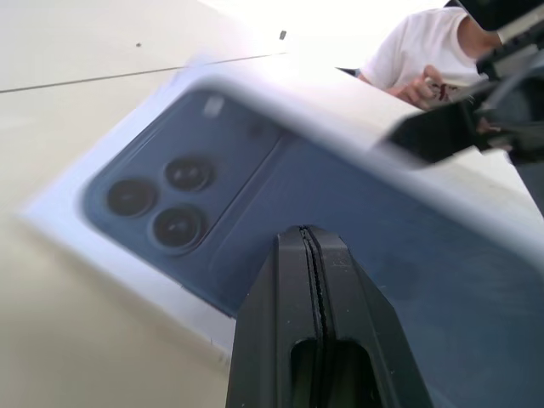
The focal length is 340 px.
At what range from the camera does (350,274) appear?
7.1 cm

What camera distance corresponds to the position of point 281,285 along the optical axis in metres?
0.066

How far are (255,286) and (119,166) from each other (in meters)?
0.080

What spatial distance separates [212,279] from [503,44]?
16.7 centimetres

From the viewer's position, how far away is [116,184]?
11.7 cm

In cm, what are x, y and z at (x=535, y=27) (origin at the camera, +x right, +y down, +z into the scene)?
(11.7, -7.9, 14.6)

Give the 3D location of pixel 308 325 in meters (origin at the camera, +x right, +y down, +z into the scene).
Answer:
(0.007, 0.021, 0.060)

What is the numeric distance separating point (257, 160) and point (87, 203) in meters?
0.062

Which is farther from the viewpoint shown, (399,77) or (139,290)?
(399,77)

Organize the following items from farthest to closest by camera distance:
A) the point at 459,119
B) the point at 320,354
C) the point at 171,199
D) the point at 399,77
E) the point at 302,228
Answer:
the point at 399,77, the point at 459,119, the point at 171,199, the point at 302,228, the point at 320,354

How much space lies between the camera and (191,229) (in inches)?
4.40

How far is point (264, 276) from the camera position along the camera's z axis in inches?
2.84

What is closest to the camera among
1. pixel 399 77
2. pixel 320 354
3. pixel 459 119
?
pixel 320 354

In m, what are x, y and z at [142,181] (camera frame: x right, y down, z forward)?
(-0.046, -0.009, 0.119)

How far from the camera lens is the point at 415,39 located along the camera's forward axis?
92.2cm

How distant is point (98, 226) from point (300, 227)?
0.068m

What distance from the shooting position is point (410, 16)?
936 millimetres

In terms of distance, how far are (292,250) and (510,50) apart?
0.496 ft

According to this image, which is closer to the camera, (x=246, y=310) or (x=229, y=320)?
(x=246, y=310)

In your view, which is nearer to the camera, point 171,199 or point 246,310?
point 246,310

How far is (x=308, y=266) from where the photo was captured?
0.235 ft

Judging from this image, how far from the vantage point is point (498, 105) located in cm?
13.7
